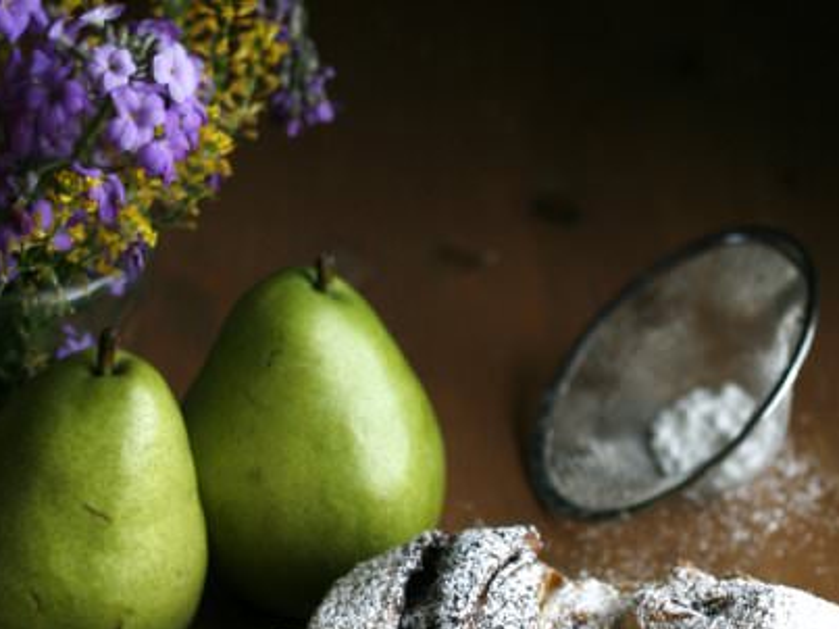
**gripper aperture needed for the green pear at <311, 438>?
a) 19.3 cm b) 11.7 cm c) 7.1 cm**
c) 7.1 cm

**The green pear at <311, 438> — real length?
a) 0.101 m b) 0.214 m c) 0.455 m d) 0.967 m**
a) 0.101 m

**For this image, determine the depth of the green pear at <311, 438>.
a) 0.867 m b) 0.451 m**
a) 0.867 m

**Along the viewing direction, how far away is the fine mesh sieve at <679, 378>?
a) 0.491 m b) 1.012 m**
b) 1.012 m

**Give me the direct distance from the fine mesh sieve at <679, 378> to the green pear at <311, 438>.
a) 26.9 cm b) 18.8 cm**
b) 18.8 cm

